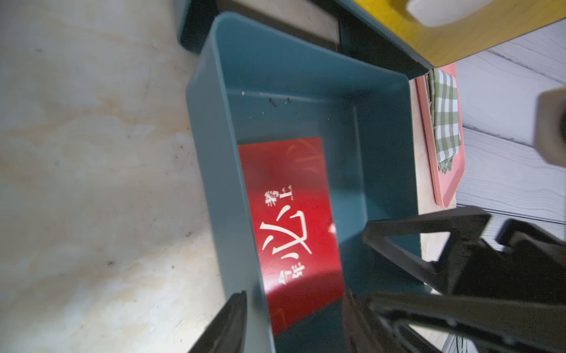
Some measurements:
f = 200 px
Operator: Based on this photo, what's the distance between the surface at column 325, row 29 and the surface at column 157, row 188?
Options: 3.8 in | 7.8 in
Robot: 7.8 in
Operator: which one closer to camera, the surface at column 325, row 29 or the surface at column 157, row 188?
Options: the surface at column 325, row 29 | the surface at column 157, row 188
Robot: the surface at column 157, row 188
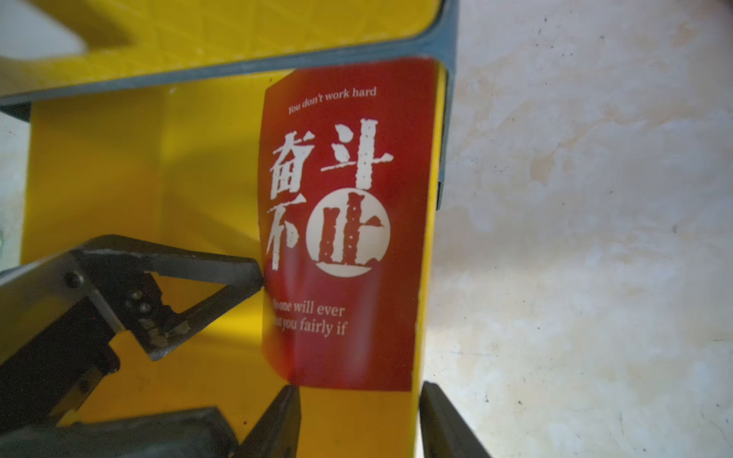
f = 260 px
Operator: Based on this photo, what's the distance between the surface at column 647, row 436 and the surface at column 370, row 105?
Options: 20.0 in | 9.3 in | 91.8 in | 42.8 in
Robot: 9.3 in
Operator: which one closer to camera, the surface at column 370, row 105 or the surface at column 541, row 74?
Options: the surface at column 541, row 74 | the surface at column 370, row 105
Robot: the surface at column 370, row 105
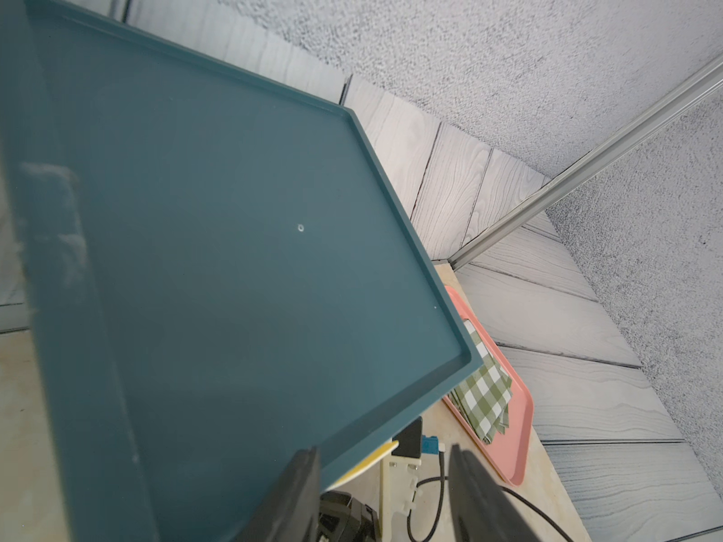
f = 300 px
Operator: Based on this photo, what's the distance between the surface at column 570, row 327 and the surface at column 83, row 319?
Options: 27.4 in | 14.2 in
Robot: 27.4 in
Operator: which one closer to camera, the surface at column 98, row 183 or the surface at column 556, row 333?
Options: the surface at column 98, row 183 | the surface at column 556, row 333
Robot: the surface at column 98, row 183
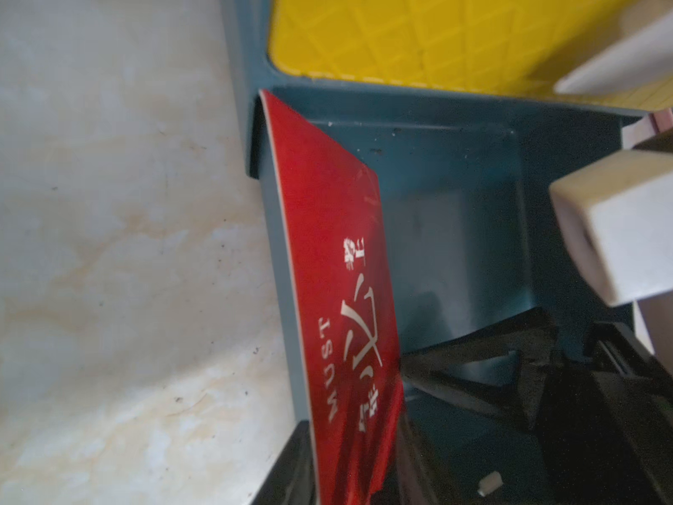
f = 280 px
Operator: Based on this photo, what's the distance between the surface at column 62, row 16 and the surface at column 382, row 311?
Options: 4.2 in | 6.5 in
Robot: 6.5 in
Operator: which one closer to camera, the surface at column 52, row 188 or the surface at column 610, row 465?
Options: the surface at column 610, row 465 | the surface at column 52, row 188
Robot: the surface at column 610, row 465
